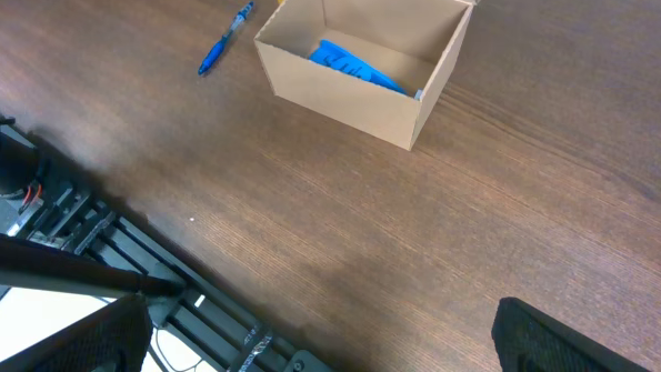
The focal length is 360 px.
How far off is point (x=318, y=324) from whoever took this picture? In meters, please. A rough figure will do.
Maybe 0.37 meters.
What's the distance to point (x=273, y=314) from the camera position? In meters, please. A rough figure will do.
It's about 0.37 meters away.
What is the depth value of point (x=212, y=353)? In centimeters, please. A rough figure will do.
35 centimeters or so.
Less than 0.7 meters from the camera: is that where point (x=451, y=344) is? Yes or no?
yes
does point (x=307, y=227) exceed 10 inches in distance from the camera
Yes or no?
yes
